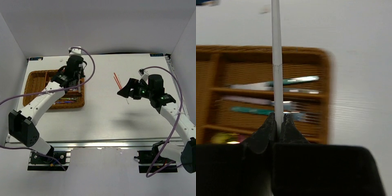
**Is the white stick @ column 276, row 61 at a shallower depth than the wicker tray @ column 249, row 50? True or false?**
True

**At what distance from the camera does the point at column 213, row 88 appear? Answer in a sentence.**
The distance between the lens and the point at column 213, row 88 is 35.6 cm.

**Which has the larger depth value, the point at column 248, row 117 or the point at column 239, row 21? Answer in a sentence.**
From the camera's viewpoint, the farther of the point at column 248, row 117 and the point at column 239, row 21 is the point at column 239, row 21.

